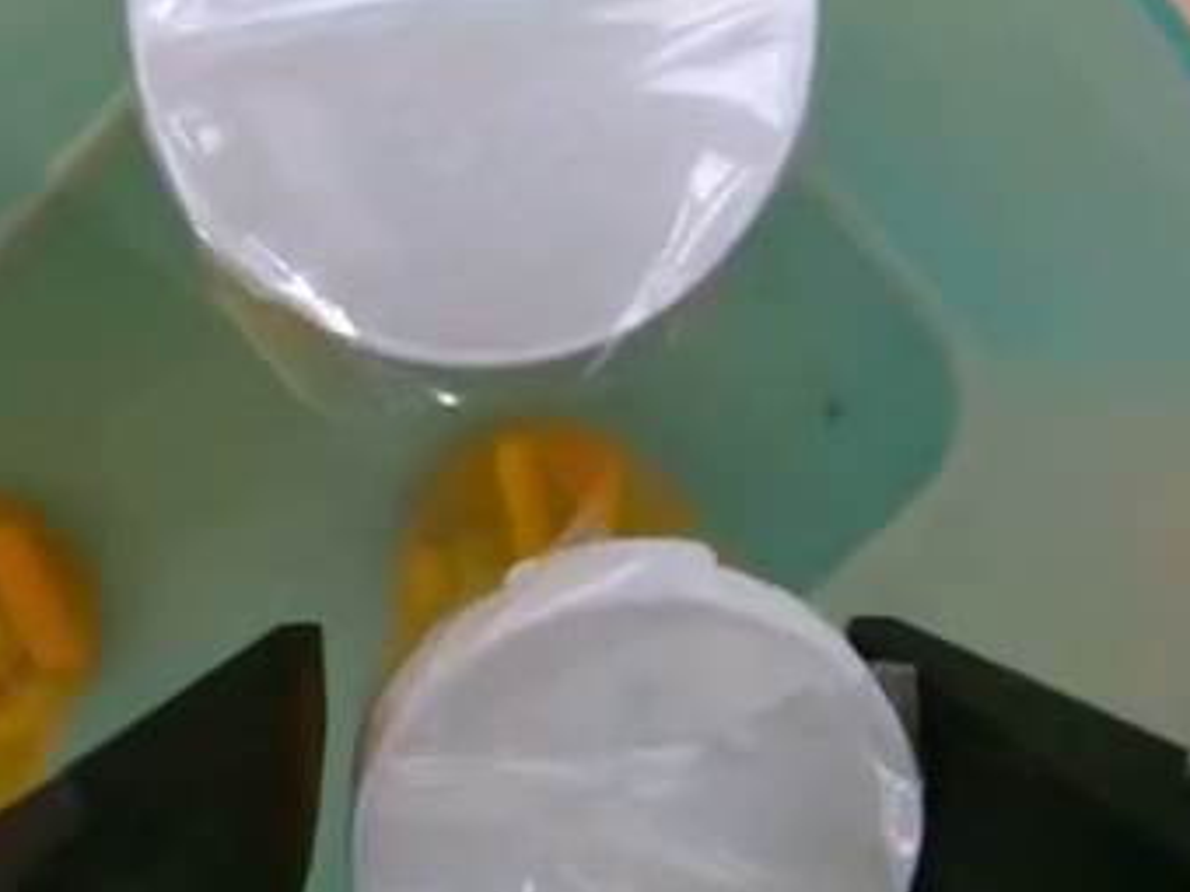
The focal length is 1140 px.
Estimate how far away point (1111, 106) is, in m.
0.148
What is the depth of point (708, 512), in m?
0.156
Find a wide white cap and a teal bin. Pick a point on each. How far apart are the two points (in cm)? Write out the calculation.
Wide white cap: pixel (474, 50), depth ~ 7.2 cm
Teal bin: pixel (1058, 414), depth ~ 15.8 cm
Gap across the image ~ 8.2 cm
Depth gap = 15.8 - 7.2 = 8.6 cm
Total distance = sqrt(gap across the image**2 + depth gap**2) = sqrt(8.2**2 + 8.6**2) = 11.9 cm
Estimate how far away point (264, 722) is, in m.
0.082
